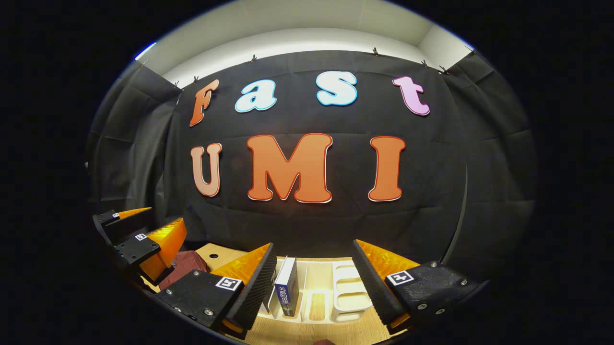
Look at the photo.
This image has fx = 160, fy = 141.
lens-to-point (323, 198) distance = 0.605 m
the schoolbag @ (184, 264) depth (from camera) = 0.424 m
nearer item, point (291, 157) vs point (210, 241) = point (291, 157)
